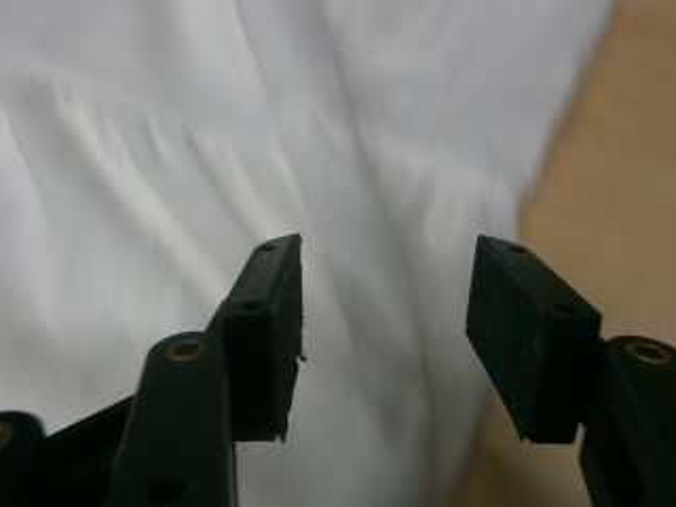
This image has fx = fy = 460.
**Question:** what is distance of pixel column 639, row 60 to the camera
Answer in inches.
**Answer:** 7.6 inches, roughly.

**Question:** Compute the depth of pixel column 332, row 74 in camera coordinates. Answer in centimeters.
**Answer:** The depth is 20.9 centimeters.

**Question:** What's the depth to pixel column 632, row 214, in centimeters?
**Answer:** The depth is 15.3 centimeters.

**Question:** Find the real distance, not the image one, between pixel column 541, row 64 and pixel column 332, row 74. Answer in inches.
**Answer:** They're about 3.6 inches apart.

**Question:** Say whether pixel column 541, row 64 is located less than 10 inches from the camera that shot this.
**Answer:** yes

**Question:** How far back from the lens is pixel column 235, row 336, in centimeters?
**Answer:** I'd say 7.2 centimeters.

